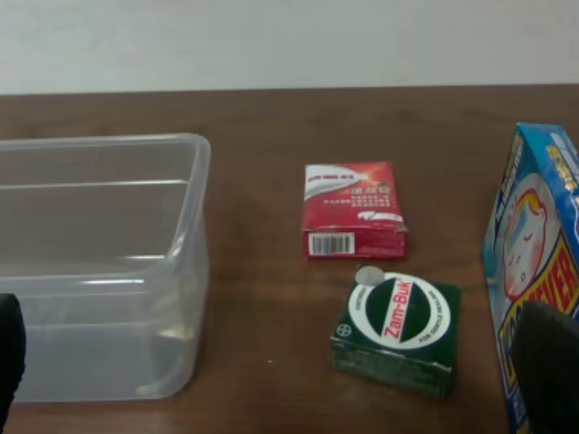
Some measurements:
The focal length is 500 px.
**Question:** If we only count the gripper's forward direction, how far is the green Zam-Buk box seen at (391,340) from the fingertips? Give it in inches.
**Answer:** 4.9 in

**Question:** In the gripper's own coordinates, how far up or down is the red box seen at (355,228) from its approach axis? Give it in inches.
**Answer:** down by 4.3 in

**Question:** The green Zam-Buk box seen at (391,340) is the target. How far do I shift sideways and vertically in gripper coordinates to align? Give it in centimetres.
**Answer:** right by 6.4 cm / down by 12.4 cm

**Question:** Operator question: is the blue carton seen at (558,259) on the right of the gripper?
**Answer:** yes

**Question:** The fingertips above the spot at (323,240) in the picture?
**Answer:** no

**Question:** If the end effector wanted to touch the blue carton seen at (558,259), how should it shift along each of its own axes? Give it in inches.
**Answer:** right by 5.1 in / down by 2.4 in / forward by 4.3 in

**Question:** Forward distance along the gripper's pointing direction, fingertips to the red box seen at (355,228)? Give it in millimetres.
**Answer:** 209 mm

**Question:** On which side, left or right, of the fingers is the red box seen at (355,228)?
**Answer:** right

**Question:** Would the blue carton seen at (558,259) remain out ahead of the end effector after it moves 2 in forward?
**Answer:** yes

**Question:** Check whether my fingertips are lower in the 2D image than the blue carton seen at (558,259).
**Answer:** yes

